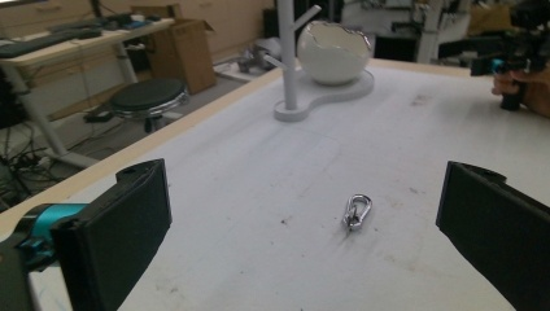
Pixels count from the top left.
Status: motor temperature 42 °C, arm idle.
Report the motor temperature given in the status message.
42 °C
What's the depth to the carabiner seen at (x=356, y=211) in millimetres?
283
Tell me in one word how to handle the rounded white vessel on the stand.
Gently
Tell me how far into the scene pixel (x=393, y=40) sits, measured from the camera. (Unit: millimetres)
2040
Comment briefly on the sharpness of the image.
Somewhat soft and blurry
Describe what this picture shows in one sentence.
Two black gripper jaws reach over a white tabletop holding a small metal clip, with a white stand and a rounded white vessel behind it and a cluttered workspace in the background.
